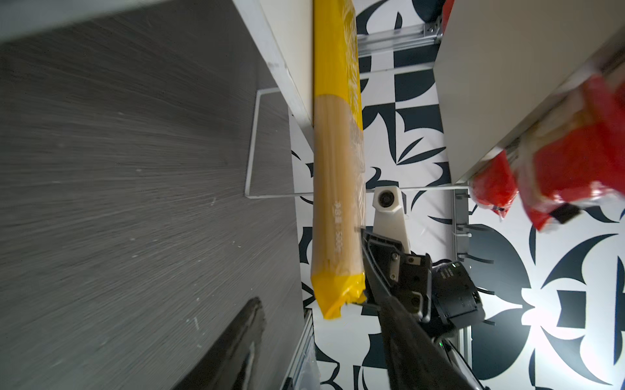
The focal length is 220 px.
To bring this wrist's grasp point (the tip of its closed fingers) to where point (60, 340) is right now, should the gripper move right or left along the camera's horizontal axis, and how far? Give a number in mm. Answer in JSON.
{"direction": "left", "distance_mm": 171}

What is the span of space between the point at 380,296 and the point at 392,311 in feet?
0.46

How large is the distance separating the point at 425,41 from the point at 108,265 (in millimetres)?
723

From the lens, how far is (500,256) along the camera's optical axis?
58.5 centimetres

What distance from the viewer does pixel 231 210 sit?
0.33 meters

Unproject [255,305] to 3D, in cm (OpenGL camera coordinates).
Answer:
(-2.6, -4.5, -8.8)

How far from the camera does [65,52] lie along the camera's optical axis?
154mm

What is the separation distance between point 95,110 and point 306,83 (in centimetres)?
16.6

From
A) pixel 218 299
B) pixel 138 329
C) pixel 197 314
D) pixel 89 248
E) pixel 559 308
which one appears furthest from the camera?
pixel 559 308

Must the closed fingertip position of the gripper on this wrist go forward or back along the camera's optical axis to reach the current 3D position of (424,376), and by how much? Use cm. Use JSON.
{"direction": "back", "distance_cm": 3.6}

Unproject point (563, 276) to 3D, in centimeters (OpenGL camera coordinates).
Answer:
(62.5, -21.9, -56.1)

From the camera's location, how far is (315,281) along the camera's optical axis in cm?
14.1

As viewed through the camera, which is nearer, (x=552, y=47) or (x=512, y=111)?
(x=552, y=47)

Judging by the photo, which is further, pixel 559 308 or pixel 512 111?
pixel 559 308

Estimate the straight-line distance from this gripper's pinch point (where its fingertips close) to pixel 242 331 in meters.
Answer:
0.03

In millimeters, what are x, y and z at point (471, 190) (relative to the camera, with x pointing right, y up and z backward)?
(189, -5, -274)

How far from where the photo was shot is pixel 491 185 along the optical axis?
0.23m

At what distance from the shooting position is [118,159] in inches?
7.24

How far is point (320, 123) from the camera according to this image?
0.552ft

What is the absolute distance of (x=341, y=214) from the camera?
14.9 cm

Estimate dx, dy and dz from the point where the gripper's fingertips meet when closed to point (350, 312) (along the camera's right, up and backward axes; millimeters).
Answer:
(95, -320, -592)

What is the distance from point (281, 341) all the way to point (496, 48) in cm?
58.0

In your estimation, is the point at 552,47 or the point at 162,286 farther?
the point at 162,286

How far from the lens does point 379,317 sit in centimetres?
10.4

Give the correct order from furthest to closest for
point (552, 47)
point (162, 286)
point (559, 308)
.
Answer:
point (559, 308) → point (162, 286) → point (552, 47)

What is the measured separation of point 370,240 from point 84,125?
10.02 inches

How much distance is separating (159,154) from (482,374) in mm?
909
